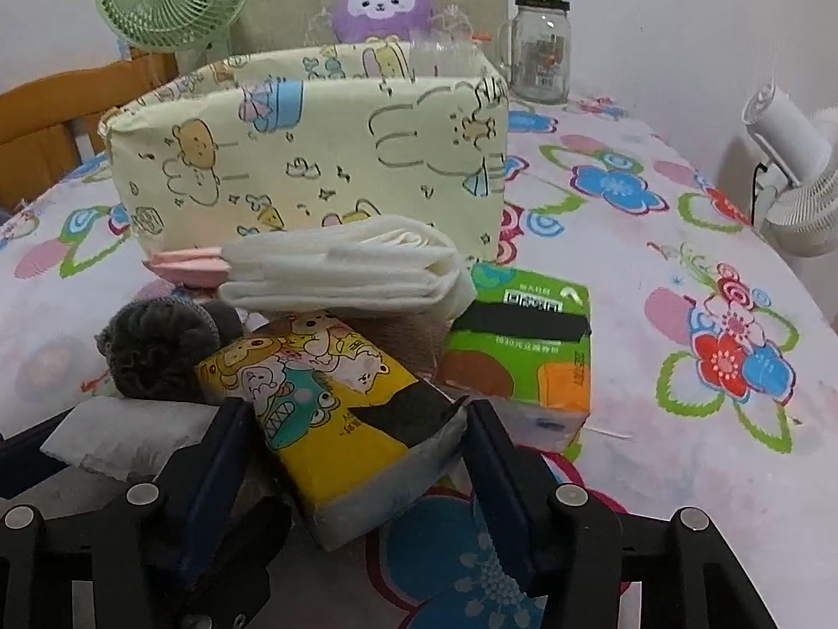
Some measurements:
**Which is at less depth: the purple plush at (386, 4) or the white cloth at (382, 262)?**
The white cloth is in front.

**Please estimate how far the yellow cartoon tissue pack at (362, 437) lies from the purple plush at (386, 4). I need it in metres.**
About 0.573 m apart.

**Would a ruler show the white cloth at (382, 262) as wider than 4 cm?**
No

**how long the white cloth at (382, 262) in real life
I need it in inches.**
Roughly 2.8 in.

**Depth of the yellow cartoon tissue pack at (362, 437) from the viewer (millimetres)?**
It's about 98 mm away.

